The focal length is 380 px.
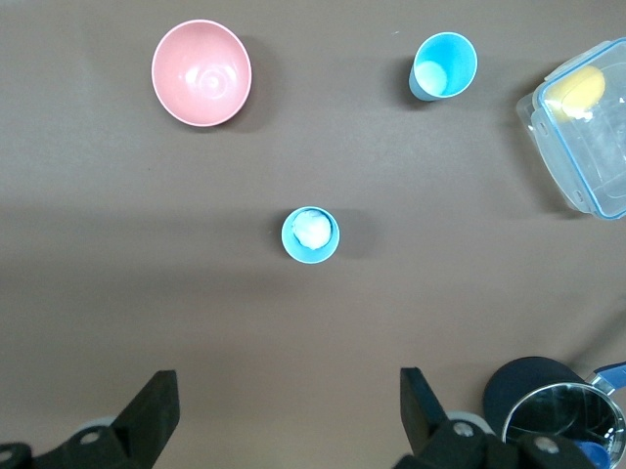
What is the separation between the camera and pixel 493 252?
0.572 meters

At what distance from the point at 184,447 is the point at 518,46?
2.705 ft

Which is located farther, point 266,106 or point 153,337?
point 153,337

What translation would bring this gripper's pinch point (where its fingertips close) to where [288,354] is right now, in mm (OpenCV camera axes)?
(-34, 133, 452)

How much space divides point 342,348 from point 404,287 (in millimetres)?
139

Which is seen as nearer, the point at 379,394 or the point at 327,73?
the point at 327,73

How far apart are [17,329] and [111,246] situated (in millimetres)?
229

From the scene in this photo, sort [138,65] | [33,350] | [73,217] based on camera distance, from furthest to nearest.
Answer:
[33,350], [73,217], [138,65]

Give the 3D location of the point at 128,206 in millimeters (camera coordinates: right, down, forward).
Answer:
(-290, -46, 585)

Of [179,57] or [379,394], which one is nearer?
[179,57]

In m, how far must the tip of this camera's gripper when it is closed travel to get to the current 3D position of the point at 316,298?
0.436

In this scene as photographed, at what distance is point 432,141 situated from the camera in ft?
1.801

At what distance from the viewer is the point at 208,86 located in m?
0.535

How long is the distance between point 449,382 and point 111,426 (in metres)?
0.599

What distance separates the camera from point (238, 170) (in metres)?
0.568

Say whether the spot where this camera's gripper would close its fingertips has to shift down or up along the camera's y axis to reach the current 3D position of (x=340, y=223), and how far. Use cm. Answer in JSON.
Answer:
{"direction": "up", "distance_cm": 7.9}

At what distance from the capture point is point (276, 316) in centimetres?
60.5

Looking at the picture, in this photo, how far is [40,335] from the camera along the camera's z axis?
0.629 meters

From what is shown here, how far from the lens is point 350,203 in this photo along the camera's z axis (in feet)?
1.870

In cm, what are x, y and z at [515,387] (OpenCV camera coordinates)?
(29.3, 22.1, 54.8)

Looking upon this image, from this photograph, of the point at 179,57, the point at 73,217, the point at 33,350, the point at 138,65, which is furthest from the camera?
the point at 33,350

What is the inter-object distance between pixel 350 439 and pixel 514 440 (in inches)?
9.93

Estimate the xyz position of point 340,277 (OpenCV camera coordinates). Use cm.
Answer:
(3.9, 6.5, 59.0)

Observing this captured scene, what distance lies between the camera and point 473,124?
54.2cm

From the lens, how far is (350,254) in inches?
22.97

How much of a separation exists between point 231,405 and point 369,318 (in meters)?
0.279

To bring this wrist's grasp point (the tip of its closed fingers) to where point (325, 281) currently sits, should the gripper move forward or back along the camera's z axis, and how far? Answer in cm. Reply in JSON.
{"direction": "forward", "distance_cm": 42.9}
